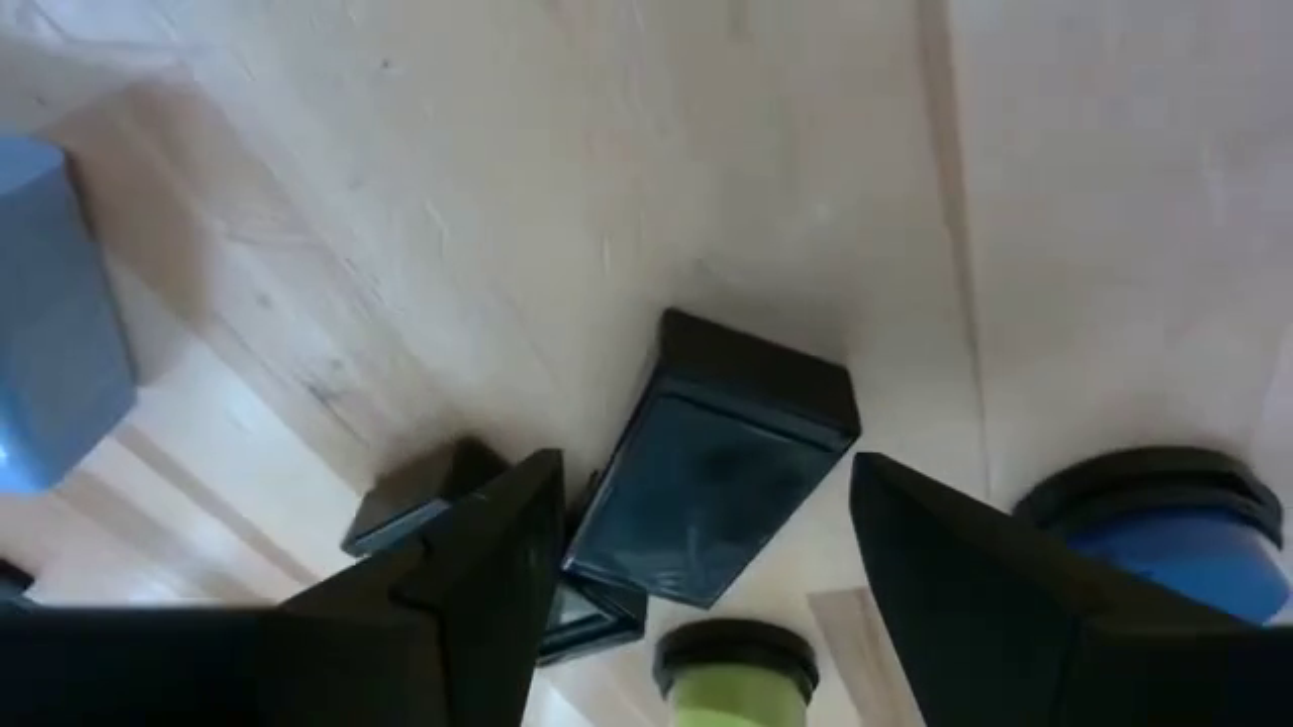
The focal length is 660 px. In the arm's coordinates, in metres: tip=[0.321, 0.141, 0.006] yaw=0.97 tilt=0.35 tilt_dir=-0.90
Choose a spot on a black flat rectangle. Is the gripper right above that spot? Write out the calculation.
Black flat rectangle: pixel (706, 485)
Going straight down, the gripper lands at: (712, 480)
Gap right in the image ~ -0.001 m
Gap up in the image ~ 0.003 m
Image right, in the arm's axes = (cos(yaw), sin(yaw)) = (cos(0.97), sin(0.97)) = (0.565, 0.825)
Image up, in the arm's axes = (-sin(yaw), cos(yaw)) = (-0.825, 0.565)
Move = gap right * image right + gap up * image up = -0.001 * (0.565, 0.825) + 0.003 * (-0.825, 0.565) = (-0.003, 0.001) m
Target = tip + move = (0.321, 0.141) + (-0.003, 0.001) = (0.318, 0.142) m
Distance to move = sqrt((-0.003)**2 + 0.001**2) = 0.003 m
Lined up (within 0.02 m)? 0.003 < 0.02, so yes
